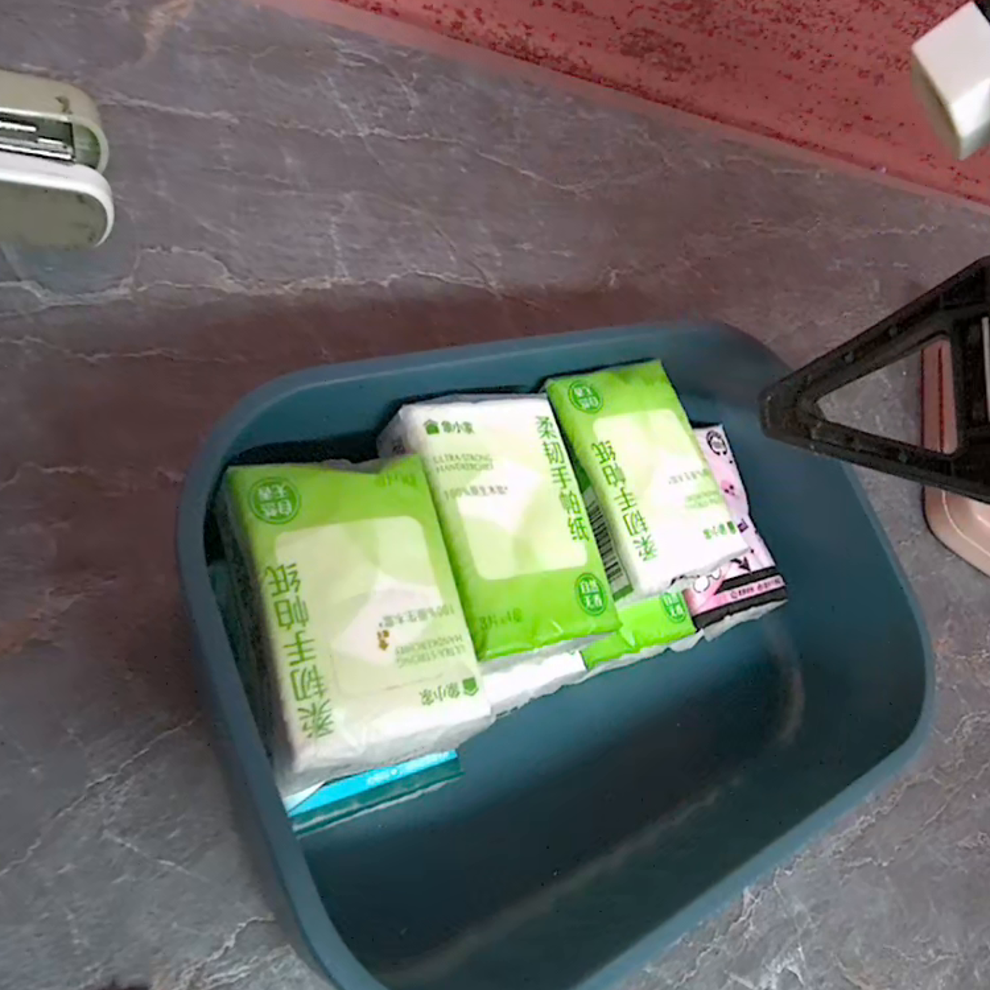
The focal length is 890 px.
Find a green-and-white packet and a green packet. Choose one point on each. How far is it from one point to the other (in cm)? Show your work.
Green-and-white packet: at (667, 535), depth: about 29.0 cm
Green packet: at (518, 529), depth: about 25.8 cm
Offset across the image: about 4.6 cm
Depth offset = 29.0 - 25.8 = 3.2 cm
Distance = sqrt(offset across the image^2 + depth offset^2) = sqrt(4.6^2 + 3.2^2) = 5.6 cm
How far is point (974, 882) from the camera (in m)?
0.39
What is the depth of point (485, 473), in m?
0.26
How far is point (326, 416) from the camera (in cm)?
24.5
